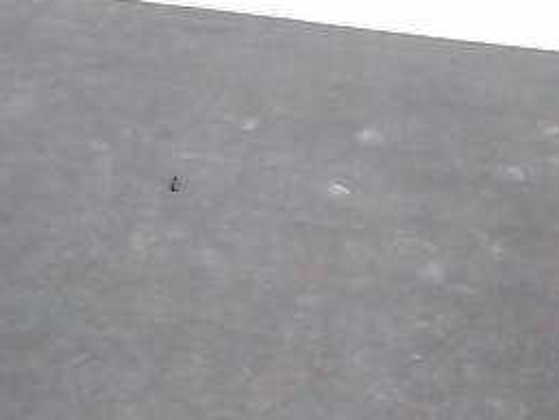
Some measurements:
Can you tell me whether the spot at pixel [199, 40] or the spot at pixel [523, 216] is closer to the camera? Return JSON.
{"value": "spot at pixel [523, 216]"}

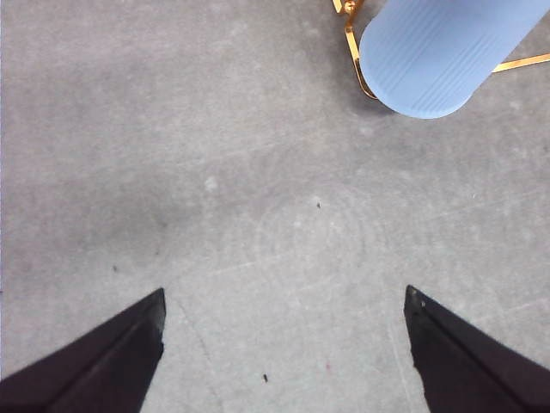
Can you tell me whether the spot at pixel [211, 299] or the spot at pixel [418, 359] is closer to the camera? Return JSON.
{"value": "spot at pixel [418, 359]"}

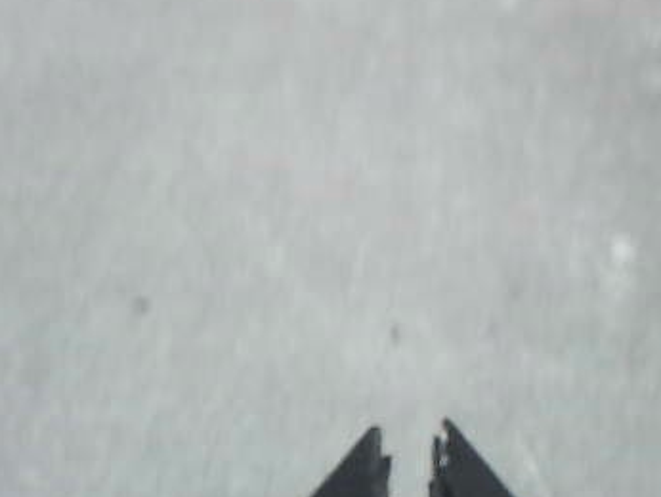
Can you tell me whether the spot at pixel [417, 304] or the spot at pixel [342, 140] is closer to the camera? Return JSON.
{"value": "spot at pixel [417, 304]"}

